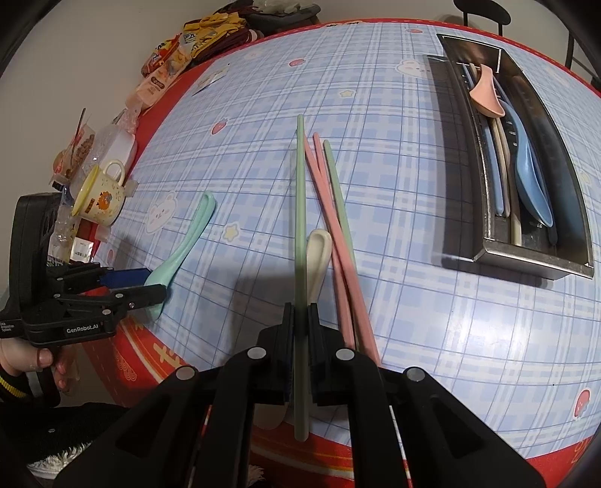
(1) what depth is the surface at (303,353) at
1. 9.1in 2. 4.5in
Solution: 2
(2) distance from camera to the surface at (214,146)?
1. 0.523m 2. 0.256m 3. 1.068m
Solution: 2
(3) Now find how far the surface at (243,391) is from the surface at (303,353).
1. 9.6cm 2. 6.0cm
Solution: 2
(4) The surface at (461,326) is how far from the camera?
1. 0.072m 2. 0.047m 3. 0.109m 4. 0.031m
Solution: 3
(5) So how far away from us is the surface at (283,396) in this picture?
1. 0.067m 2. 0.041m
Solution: 1
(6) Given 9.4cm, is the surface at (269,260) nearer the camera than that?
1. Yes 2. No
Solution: 2
